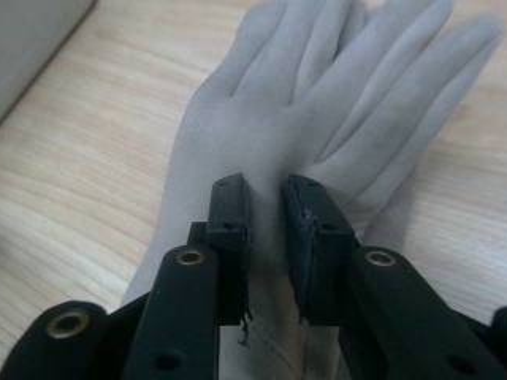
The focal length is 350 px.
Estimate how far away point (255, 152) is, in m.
0.113
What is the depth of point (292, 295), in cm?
9.2
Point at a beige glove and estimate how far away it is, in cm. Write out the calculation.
Pixel: (325, 102)
Edge pixels: (185, 114), (379, 209)
Size in pixels = sqrt((379 - 185)^2 + (209 - 114)^2) = 216 px
Physical size ≈ 8.1 cm
Depth = focal length * physical size / size in pixels = 350 * 8.1 / 216 = 13.1 cm
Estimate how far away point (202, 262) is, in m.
0.068
